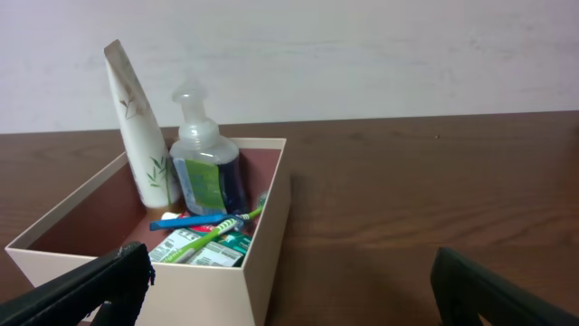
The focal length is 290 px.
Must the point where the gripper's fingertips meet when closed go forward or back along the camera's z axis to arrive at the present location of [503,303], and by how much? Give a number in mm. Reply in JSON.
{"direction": "back", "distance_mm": 31}

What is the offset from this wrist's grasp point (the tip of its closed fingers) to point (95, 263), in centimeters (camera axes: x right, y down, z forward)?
(-5.3, -0.7, -1.4)

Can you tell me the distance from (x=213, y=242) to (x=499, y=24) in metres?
0.574

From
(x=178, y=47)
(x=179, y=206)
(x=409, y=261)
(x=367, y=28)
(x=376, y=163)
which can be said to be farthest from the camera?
(x=178, y=47)

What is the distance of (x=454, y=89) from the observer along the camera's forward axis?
0.557 metres

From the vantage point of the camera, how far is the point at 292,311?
0.842 ft

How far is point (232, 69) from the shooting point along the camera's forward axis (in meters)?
0.556

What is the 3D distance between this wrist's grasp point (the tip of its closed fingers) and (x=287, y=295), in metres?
0.196

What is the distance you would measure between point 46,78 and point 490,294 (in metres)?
0.775

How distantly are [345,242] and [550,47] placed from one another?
0.526m

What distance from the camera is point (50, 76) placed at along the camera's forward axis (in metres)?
0.588

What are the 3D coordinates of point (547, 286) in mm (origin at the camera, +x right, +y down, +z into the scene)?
(234, 112, 261)

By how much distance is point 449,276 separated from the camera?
0.084 m

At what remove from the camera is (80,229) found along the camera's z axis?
27.7cm

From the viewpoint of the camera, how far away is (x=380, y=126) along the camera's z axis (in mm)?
572

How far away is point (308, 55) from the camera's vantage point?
1.757ft

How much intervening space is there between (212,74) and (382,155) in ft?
1.145

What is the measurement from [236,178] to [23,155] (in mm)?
508

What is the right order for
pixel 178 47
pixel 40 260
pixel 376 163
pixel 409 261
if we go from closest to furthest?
pixel 40 260 < pixel 409 261 < pixel 376 163 < pixel 178 47

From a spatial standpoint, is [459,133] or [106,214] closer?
[106,214]

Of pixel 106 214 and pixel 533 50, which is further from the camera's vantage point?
pixel 533 50

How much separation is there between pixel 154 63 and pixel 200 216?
0.385 m

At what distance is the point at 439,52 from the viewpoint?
523 millimetres

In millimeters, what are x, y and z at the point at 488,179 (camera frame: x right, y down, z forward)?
(278, 25, 403)

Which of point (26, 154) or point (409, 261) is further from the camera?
point (26, 154)

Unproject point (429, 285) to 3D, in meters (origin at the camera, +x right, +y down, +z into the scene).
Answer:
(0.132, 0.115, 0.269)

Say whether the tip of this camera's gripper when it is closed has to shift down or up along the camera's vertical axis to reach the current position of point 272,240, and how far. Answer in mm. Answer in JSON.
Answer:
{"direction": "down", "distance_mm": 37}
